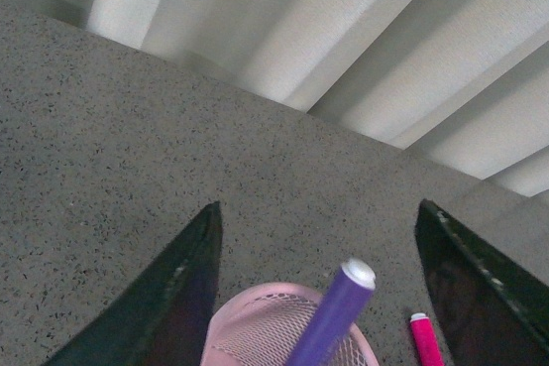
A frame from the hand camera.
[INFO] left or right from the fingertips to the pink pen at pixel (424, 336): right
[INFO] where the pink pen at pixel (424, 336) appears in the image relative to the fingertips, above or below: below
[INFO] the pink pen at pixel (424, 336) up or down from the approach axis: down
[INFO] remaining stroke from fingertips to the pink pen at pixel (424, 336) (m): 0.11
